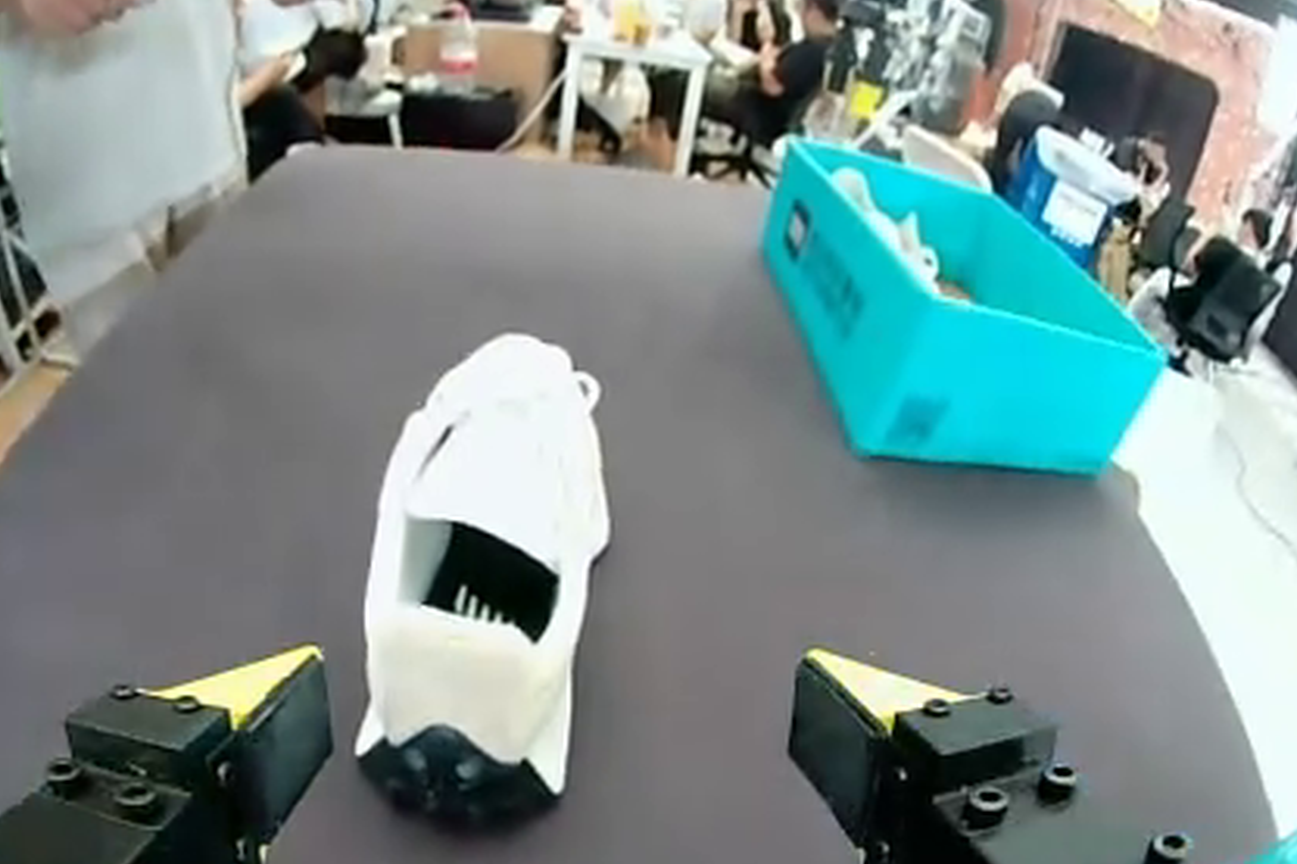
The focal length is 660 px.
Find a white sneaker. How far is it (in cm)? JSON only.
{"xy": [497, 516], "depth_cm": 26.4}
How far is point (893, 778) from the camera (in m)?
0.069
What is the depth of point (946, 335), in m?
0.395
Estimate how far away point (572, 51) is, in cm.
227.0
